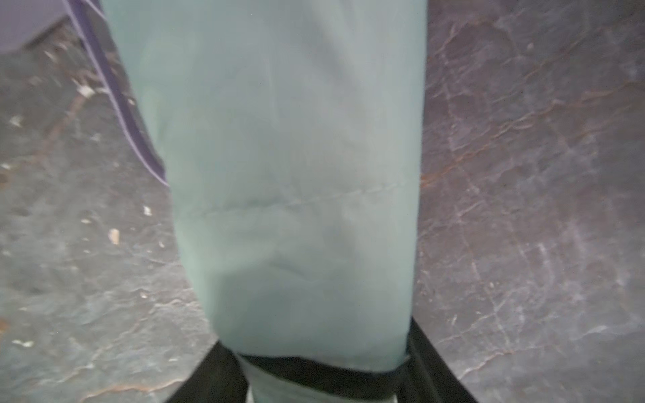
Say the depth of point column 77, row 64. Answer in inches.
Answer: 3.4 inches
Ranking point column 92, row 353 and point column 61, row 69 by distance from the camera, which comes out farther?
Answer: point column 92, row 353
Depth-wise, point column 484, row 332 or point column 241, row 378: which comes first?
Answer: point column 241, row 378
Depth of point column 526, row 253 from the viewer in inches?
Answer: 3.6 inches
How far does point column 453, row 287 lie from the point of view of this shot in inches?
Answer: 3.8 inches
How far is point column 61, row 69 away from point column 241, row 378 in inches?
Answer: 4.9 inches
